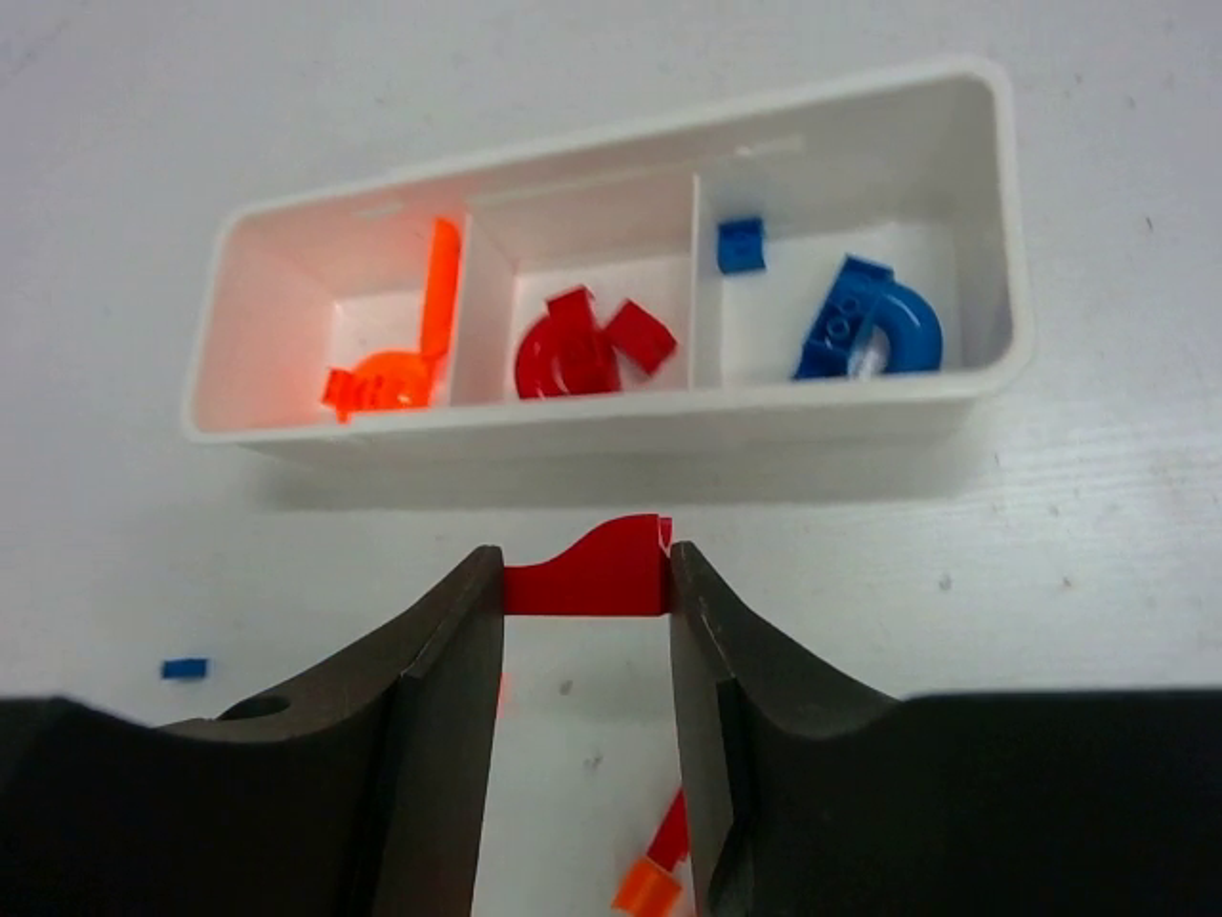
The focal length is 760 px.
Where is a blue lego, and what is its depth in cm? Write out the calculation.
Position in the image: (739, 237)
Edge pixels: (739, 221), (741, 272)
Size in pixels = sqrt((741 - 739)^2 + (272 - 221)^2) = 51 px
Physical size ≈ 1.8 cm
Distance = focal length * physical size / size in pixels = 760 * 1.8 / 51 = 26.8 cm
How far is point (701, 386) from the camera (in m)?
0.24
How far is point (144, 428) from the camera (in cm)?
37.7
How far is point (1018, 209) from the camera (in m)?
0.19
